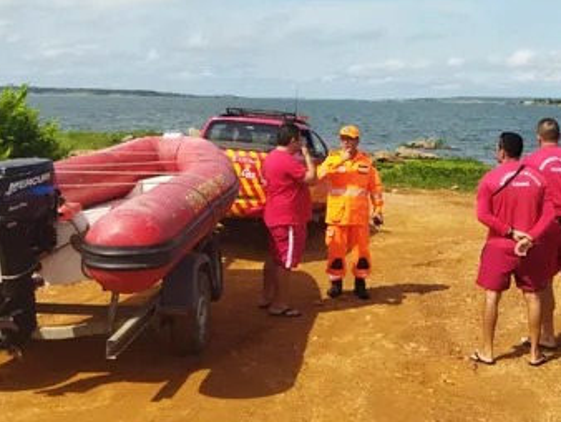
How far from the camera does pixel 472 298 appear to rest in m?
8.06

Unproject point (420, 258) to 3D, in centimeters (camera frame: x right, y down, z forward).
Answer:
(199, 67, 1013)

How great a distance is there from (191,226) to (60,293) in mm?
3383

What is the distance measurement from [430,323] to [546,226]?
75.7 inches

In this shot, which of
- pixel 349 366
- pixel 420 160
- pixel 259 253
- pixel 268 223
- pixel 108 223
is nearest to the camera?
pixel 108 223

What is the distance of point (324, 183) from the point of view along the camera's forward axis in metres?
10.4

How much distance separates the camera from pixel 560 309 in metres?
7.53

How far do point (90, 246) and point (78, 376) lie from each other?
146 centimetres

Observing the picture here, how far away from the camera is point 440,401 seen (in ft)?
17.4

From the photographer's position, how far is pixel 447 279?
8.92 m

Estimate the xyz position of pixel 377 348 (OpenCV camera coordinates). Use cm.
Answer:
(86, 120, 638)

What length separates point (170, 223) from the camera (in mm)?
5126

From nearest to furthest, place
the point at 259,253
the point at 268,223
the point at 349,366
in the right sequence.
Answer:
the point at 349,366 → the point at 268,223 → the point at 259,253

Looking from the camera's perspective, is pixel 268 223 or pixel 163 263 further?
pixel 268 223

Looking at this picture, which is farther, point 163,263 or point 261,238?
point 261,238

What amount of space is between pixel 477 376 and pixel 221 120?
5920 mm

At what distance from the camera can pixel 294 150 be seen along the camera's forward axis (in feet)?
23.3

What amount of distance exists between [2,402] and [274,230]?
9.24 ft

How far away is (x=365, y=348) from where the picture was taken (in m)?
6.38

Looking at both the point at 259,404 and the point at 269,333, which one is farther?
the point at 269,333

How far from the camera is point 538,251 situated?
579 cm

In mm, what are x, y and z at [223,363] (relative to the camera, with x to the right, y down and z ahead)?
(-458, 1232, 6028)

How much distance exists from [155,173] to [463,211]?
8.50 meters
